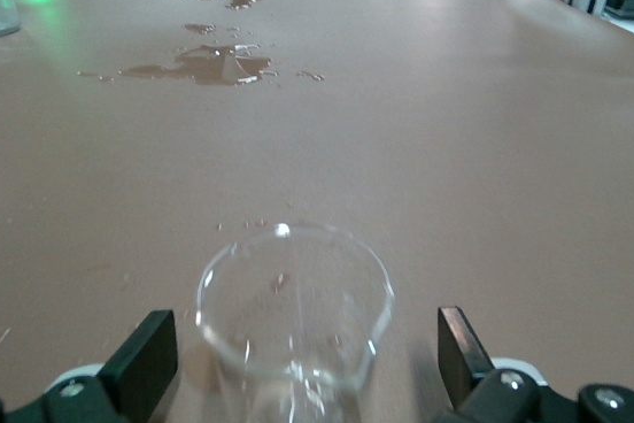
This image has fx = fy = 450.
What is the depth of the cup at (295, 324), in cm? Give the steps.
Physical span ≈ 7.5 cm
Endpoints: (198, 324), (387, 324)
Apparent span = 387 - 198 = 189 px
Distance = focal length · physical span / apparent span = 450 · 7.5 / 189 = 17.9 cm
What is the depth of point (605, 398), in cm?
9.4
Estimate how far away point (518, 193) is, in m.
0.252
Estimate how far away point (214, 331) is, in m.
0.171
